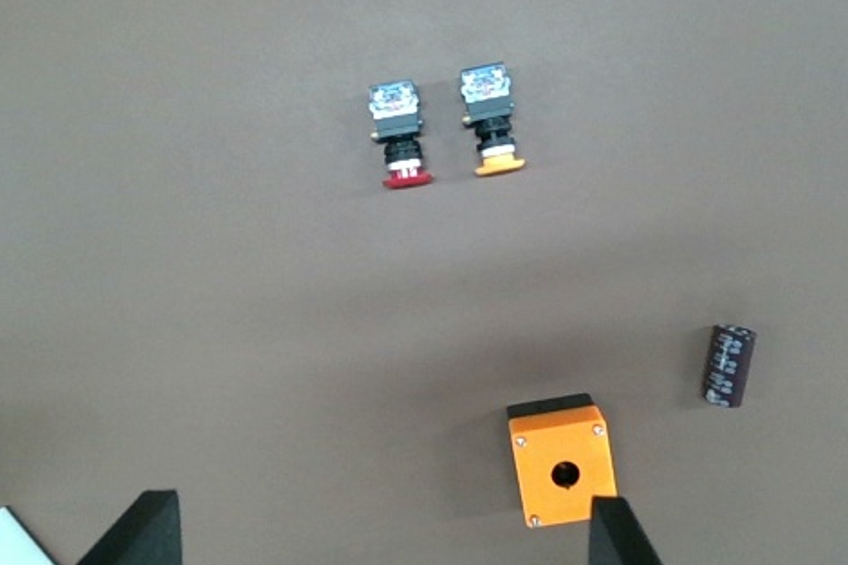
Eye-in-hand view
distance from camera to the orange box near x=560, y=435 (centimeters)? No need to be exact.
About 53 centimetres.

For a two-finger grasp, how wide is the orange box near x=560, y=435 (centimeters)? No need to be exact.
About 7 centimetres.

